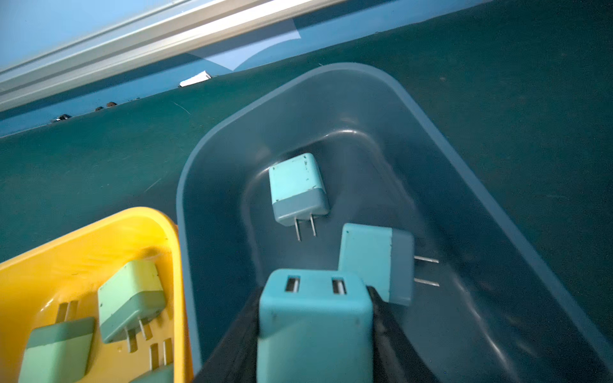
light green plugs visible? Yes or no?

yes

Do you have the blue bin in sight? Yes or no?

yes

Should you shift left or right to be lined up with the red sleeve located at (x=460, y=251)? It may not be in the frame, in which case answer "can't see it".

can't see it

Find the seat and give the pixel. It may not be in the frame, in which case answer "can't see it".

can't see it

